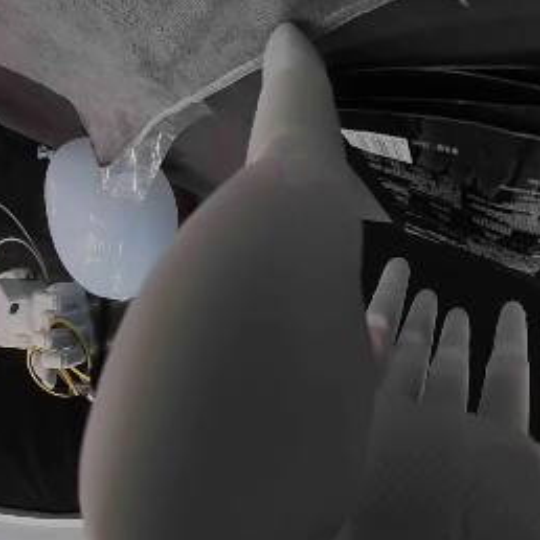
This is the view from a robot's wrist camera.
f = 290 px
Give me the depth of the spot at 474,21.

5.7cm.

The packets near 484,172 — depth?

8.7cm.

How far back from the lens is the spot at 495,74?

6.0cm.

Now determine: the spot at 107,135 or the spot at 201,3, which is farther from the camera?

The spot at 107,135.

